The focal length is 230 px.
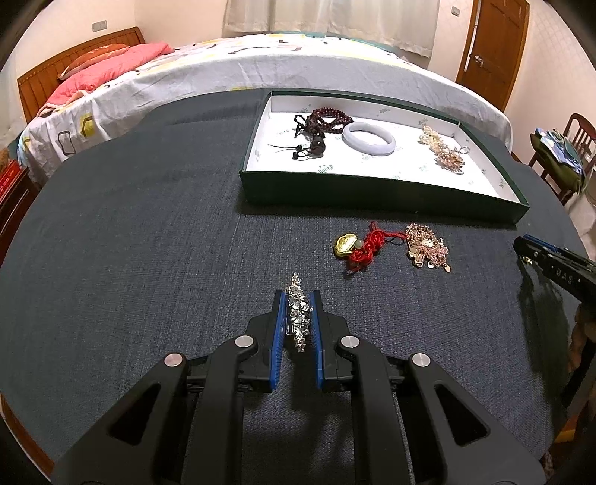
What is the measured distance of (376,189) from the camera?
16.8 centimetres

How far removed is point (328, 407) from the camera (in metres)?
0.101

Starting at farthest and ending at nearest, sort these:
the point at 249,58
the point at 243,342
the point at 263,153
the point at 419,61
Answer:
1. the point at 419,61
2. the point at 249,58
3. the point at 263,153
4. the point at 243,342

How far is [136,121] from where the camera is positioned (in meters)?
0.458

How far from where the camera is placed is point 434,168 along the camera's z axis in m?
0.240

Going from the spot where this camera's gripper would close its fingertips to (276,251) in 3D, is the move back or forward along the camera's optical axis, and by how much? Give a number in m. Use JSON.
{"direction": "forward", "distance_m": 0.030}

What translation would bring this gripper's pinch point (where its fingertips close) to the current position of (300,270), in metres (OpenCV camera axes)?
(0.002, -0.015, 0.022)

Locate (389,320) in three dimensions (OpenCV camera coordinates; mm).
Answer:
(58, 51, 133)

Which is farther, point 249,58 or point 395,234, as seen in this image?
point 249,58

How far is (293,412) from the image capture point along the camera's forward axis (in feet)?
0.325

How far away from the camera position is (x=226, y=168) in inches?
8.51

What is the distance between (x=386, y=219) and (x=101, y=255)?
0.833ft

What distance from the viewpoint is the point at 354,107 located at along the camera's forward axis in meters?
0.296

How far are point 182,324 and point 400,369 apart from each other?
124 millimetres

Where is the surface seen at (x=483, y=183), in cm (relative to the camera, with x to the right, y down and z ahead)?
(26.0, -8.0, 23.7)

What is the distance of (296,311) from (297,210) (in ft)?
0.299

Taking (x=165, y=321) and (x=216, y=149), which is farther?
(x=216, y=149)

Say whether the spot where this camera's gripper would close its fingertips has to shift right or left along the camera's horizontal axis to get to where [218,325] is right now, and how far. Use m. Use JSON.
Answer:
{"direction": "left", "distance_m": 0.048}

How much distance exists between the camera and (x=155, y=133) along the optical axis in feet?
0.902

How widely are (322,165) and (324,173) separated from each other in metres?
0.070

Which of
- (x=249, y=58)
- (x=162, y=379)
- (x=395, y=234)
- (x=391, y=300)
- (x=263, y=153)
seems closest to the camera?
(x=162, y=379)

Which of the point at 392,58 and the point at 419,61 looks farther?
the point at 419,61

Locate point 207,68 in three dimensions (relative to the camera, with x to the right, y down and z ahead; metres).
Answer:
(-0.221, -0.416, 0.409)

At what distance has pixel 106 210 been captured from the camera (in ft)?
0.591

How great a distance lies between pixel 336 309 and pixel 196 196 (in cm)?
15.3

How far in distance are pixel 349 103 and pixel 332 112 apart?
32 mm

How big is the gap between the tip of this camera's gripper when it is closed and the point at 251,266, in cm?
4.2
